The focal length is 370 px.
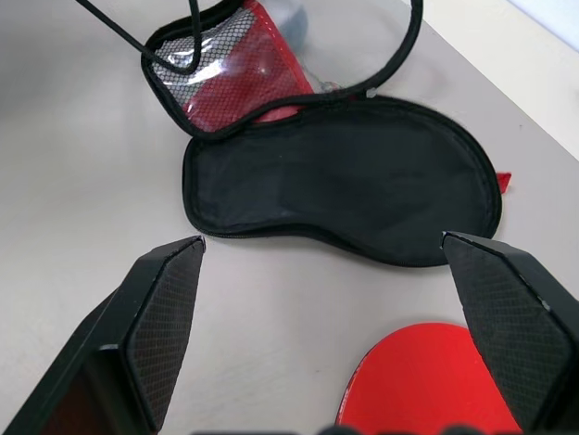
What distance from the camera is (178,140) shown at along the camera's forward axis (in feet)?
0.925

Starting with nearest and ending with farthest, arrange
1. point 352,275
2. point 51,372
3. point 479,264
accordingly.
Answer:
1. point 51,372
2. point 479,264
3. point 352,275

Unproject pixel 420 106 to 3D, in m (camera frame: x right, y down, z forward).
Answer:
(0.117, -0.099, 0.326)

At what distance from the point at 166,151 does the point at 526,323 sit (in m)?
0.260

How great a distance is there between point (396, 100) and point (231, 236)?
0.194m

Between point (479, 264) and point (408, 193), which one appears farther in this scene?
point (408, 193)

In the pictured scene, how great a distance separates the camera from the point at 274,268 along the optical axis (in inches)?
9.43

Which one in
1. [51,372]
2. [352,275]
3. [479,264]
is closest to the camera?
[51,372]

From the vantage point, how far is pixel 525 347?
0.069 m

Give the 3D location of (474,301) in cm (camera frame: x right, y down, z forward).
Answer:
(4.5, 2.1, 8.9)

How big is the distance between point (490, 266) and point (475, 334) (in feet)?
0.061

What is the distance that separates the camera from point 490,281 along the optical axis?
8.1 cm

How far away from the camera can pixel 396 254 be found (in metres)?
0.251

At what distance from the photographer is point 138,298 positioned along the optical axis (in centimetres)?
6.7

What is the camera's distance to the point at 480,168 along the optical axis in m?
0.304

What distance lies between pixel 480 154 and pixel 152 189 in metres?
0.268

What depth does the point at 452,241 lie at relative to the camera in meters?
0.102

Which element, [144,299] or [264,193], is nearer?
[144,299]

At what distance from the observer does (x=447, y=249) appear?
0.105 m

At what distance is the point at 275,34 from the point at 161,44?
0.324ft

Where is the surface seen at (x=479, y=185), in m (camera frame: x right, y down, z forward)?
(0.154, -0.026, 0.296)

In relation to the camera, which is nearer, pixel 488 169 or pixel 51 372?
pixel 51 372

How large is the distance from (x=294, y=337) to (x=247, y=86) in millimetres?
201
